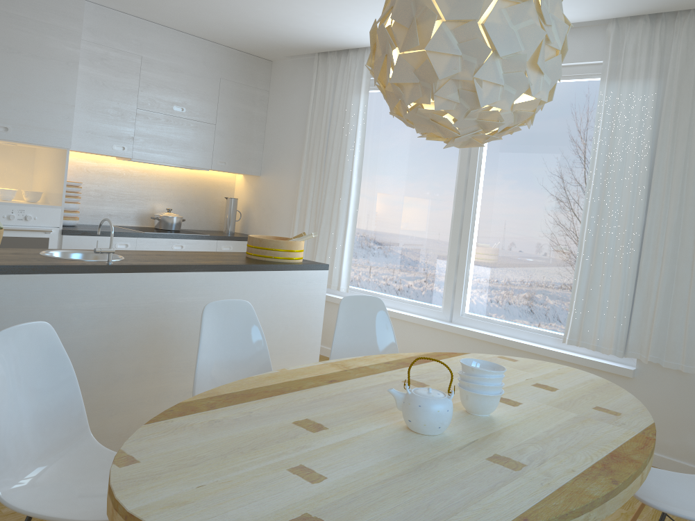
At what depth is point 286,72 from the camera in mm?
5892

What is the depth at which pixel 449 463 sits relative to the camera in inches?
63.3

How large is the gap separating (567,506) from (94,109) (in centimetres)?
452

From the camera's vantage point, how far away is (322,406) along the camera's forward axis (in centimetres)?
194

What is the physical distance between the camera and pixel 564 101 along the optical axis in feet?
13.7

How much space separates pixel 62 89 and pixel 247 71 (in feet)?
6.25

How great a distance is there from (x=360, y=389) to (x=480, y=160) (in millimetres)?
2878

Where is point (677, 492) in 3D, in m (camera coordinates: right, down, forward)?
(1.20, 0.84, 2.28)

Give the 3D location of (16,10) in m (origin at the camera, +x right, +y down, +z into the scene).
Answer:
(-2.25, -1.69, 4.07)

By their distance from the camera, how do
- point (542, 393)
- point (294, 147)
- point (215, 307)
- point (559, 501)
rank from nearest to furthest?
point (559, 501) < point (542, 393) < point (215, 307) < point (294, 147)

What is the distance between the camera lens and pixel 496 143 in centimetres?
452

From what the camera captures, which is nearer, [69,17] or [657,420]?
[657,420]

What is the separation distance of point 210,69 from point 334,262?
2.11 meters

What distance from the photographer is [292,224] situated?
5.73 m

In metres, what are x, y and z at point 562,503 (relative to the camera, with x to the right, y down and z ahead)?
(0.49, 0.56, 1.45)

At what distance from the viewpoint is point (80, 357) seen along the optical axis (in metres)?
2.91

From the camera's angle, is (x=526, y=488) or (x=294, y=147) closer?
(x=526, y=488)

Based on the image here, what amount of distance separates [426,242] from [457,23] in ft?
10.8

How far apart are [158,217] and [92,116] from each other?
1.12m

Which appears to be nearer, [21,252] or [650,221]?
[21,252]

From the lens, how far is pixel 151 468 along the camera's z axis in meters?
1.40

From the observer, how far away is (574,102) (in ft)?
13.6

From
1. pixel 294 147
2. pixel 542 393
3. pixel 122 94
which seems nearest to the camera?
pixel 542 393
